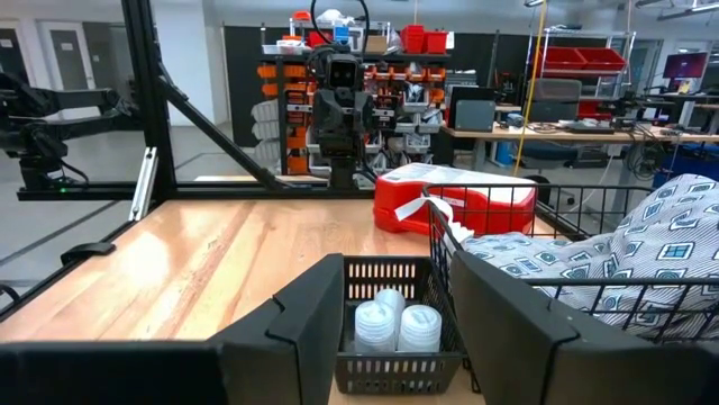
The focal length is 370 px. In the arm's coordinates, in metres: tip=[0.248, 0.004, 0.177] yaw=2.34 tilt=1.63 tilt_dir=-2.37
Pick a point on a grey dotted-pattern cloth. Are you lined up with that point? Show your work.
Grey dotted-pattern cloth: pixel (663, 243)
Spot straight below the gripper: below the image
Gap right in the image ≈ 0.240 m
Gap up in the image ≈ 0.181 m
Image right, in the arm's axes = (cos(yaw), sin(yaw)) = (cos(2.34), sin(2.34)) = (-0.696, 0.718)
Image up, in the arm's axes = (-sin(yaw), cos(yaw)) = (-0.718, -0.696)
Move = gap right × image right + gap up × image up = 0.240 × (-0.696, 0.718) + 0.181 × (-0.718, -0.696) = (-0.297, 0.046) m
New position = tip + move = (0.248, 0.004) + (-0.297, 0.046) = (-0.049, 0.050) m
Length of the move = √((-0.297)² + 0.046²) = 0.301 m
Lined up (within 0.02 m)? 0.301 ≥ 0.02, so no
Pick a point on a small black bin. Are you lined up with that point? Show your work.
Small black bin: pixel (383, 372)
Spot straight below the gripper: below the image
Gap right in the image ≈ 0.008 m
Gap up in the image ≈ 0.139 m
Image right, in the arm's axes = (cos(yaw), sin(yaw)) = (cos(2.34), sin(2.34)) = (-0.696, 0.718)
Image up, in the arm's axes = (-sin(yaw), cos(yaw)) = (-0.718, -0.696)
Move = gap right × image right + gap up × image up = 0.008 × (-0.696, 0.718) + 0.139 × (-0.718, -0.696) = (-0.105, -0.091) m
New position = tip + move = (0.248, 0.004) + (-0.105, -0.091) = (0.143, -0.087) m
Length of the move = √((-0.105)² + (-0.091)²) = 0.139 m
Lined up (within 0.02 m)? 0.139 ≥ 0.02, so no
